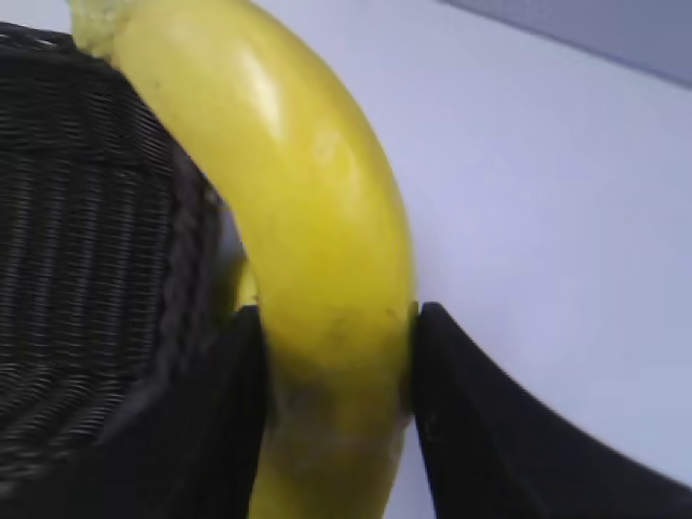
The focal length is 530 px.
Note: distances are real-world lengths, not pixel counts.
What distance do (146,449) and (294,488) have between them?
50mm

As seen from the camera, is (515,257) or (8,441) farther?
(515,257)

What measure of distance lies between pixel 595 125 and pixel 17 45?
1.188 ft

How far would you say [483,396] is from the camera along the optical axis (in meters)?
0.082

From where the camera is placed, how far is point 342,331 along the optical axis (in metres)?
0.099

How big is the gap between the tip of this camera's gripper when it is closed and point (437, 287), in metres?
0.228

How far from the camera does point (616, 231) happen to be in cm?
35.5

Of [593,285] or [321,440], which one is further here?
[593,285]

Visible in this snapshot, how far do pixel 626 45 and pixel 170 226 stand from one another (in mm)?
332

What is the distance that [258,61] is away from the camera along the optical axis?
9.1cm

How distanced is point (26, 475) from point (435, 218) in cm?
26.0

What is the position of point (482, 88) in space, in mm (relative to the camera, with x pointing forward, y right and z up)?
(357, 90, 102)

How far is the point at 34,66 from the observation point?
1.029 feet

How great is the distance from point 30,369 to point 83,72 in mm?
178

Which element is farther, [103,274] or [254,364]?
[103,274]

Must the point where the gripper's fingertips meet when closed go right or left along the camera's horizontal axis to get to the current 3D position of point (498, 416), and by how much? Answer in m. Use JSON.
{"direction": "right", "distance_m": 0.023}

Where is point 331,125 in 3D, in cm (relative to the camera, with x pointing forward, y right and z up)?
(9.3, -0.3, 2.0)

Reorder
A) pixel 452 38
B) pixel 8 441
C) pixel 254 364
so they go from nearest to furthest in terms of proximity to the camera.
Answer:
pixel 254 364 → pixel 8 441 → pixel 452 38

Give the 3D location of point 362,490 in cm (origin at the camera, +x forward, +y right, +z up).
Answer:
(11.0, 0.3, -5.2)

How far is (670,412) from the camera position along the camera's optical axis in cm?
34.6

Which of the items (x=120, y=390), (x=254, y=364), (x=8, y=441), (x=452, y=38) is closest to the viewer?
(x=254, y=364)

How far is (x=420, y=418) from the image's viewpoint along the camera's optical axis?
0.111 m

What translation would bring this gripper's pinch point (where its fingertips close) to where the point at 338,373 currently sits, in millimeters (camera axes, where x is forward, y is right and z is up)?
(-20, -1, 0)

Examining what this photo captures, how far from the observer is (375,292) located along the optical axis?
0.098 meters

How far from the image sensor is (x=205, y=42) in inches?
3.62

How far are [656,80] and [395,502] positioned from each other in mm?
330

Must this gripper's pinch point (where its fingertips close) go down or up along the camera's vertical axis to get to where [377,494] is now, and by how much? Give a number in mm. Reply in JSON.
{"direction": "down", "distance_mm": 28}
